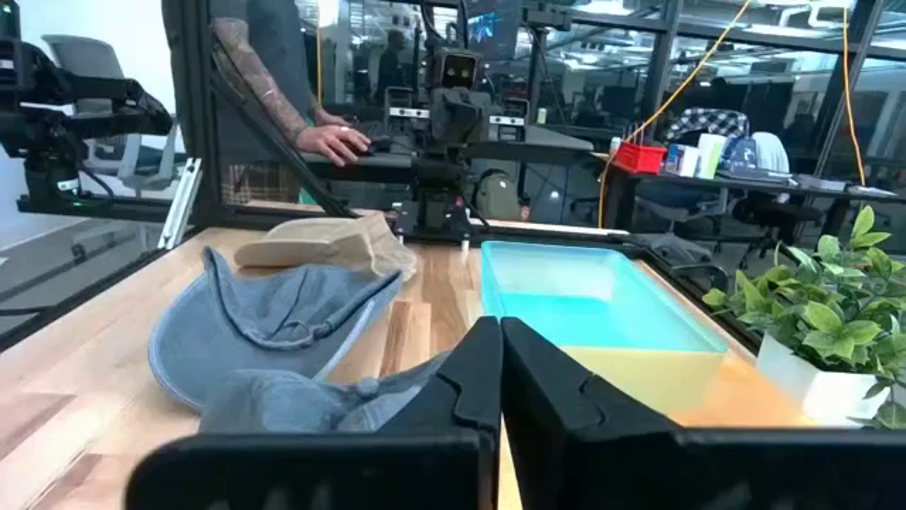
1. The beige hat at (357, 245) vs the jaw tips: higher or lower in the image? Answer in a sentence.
In the image, the beige hat at (357, 245) appears higher than the jaw tips.
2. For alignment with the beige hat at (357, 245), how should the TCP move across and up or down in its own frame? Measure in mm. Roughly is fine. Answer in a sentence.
Go 127 millimeters left and 119 millimeters down.
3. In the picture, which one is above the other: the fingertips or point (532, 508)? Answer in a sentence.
In the picture, the fingertips are above point (532, 508).
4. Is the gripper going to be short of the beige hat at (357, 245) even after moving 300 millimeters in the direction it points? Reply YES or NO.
YES
